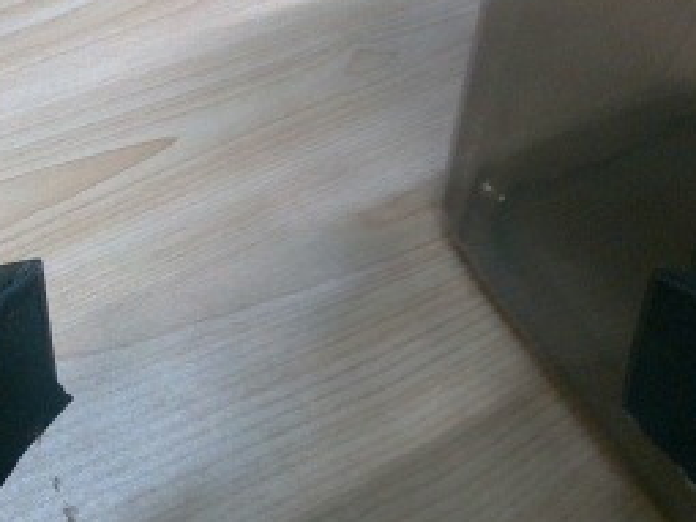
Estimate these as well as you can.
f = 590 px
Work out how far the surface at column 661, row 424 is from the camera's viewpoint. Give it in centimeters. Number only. 9.1
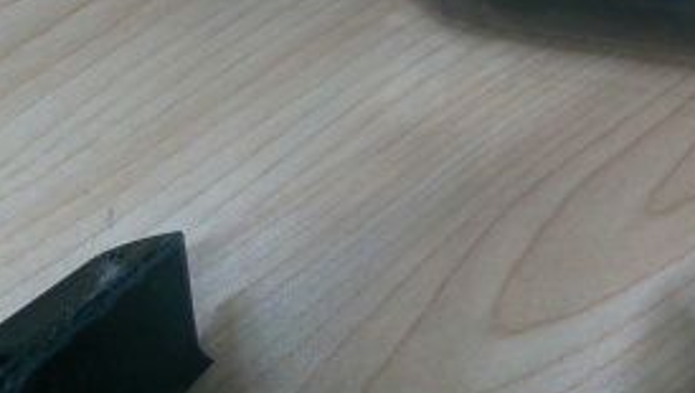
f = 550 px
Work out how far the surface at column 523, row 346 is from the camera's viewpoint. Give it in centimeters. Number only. 9.4
